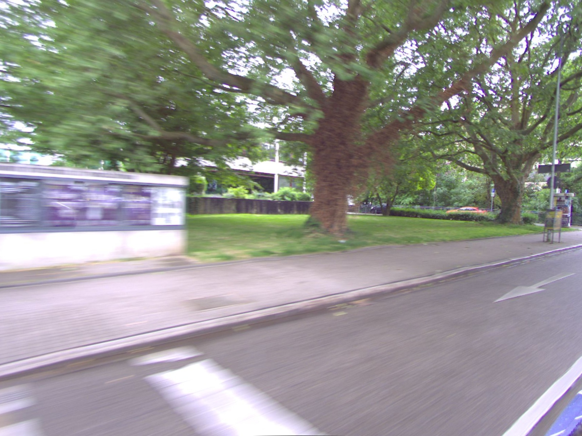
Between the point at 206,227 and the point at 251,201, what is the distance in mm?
14745

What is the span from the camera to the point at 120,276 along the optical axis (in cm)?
656

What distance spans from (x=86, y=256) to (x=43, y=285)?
1425 millimetres

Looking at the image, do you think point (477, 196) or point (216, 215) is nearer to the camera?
point (216, 215)

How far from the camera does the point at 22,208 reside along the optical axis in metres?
6.64

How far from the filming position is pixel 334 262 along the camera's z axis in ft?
28.9

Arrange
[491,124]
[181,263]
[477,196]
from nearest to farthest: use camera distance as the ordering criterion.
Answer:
[181,263], [491,124], [477,196]

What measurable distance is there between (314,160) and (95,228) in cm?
754

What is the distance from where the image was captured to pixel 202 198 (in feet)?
88.7

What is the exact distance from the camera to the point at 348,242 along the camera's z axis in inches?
439

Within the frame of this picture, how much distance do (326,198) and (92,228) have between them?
755 centimetres

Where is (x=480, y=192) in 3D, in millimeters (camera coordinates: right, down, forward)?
(24452, -3193, 45960)

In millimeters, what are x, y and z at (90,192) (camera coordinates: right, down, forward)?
(-4011, -490, 7313)

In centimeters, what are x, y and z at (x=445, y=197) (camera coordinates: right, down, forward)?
(2049, -259, 4742)

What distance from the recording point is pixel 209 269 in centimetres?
743

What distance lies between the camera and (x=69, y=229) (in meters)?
7.03

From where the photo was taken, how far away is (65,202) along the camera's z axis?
23.1 feet

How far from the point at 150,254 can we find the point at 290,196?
1060 inches

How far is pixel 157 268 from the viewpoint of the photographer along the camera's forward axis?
281 inches

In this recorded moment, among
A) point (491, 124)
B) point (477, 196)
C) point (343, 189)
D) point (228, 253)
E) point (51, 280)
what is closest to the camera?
point (51, 280)

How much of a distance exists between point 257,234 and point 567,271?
920 centimetres

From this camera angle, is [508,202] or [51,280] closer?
[51,280]

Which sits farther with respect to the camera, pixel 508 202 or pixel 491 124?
pixel 508 202
